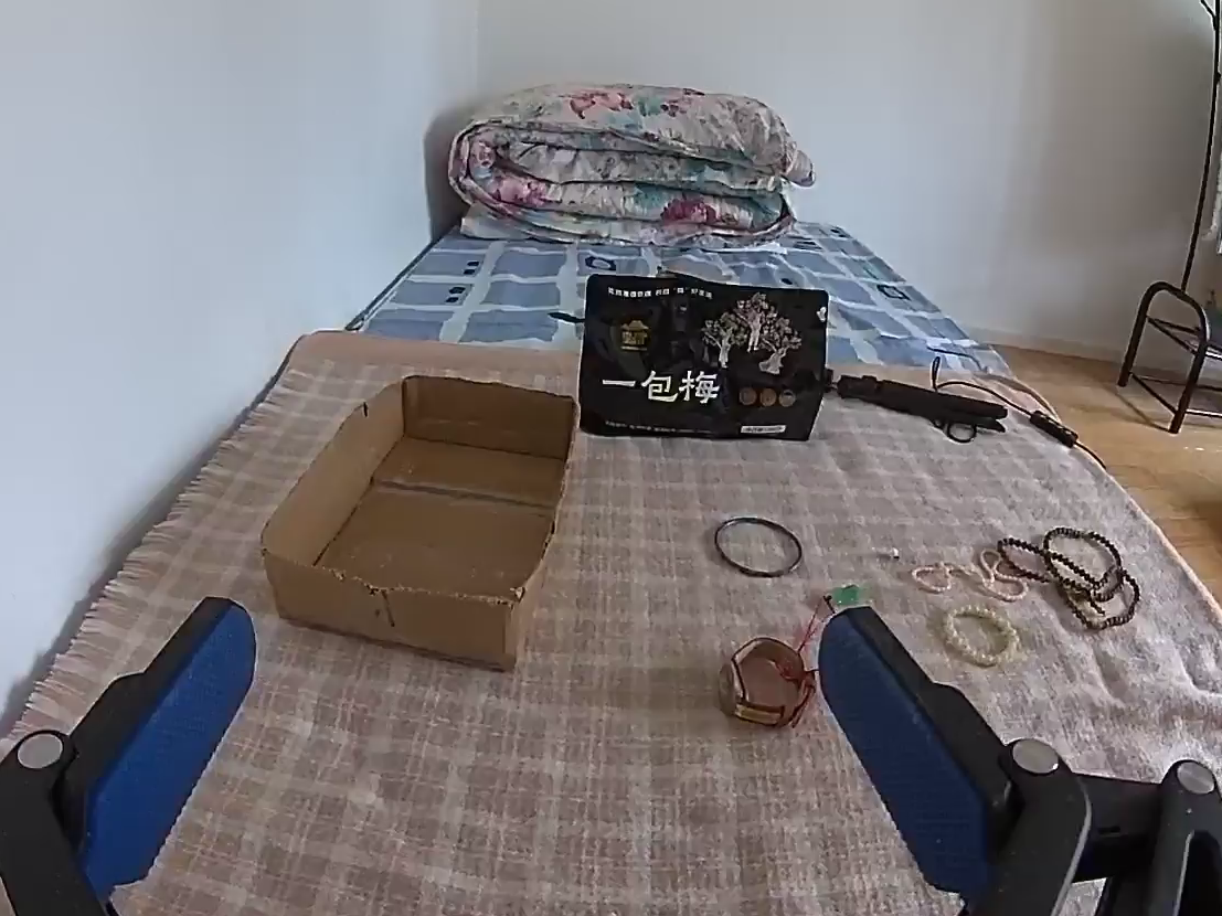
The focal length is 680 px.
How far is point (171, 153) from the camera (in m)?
0.487
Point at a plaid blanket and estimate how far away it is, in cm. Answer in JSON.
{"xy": [561, 855], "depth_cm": 28.3}
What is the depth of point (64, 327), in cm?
39.0
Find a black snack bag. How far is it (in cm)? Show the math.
Position in the image: (678, 352)
Opposite edges: (700, 436), (705, 280)
Size in the image = sqrt((705 - 700)**2 + (436 - 280)**2) = 156 px
Physical size ~ 14.7 cm
Distance = focal length * physical size / size in the image = 680 * 14.7 / 156 = 64.1 cm
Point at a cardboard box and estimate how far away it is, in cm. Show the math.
Position in the image: (414, 532)
Opposite edges: (299, 479), (551, 536)
Size in the image = sqrt((551 - 299)**2 + (536 - 479)**2) = 258 px
Physical size ~ 18.9 cm
Distance = focal length * physical size / size in the image = 680 * 18.9 / 258 = 49.8 cm
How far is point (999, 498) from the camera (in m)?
0.540
